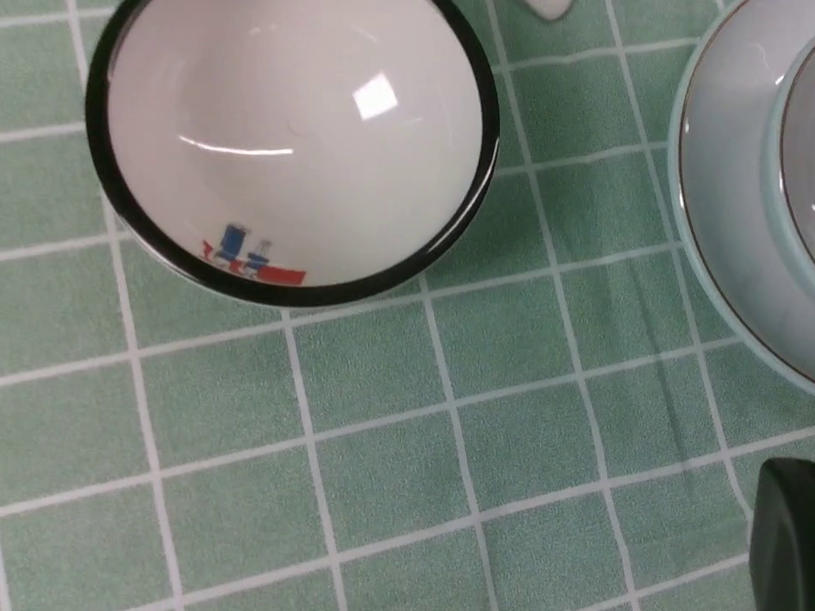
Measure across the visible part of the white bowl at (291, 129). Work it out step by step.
Real span ~ 11.1 cm
Edges: (91, 153), (496, 153)
Span in the image = 496 - 91 = 405 px
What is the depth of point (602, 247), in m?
0.292
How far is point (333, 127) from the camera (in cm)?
25.6
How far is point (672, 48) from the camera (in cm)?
31.0
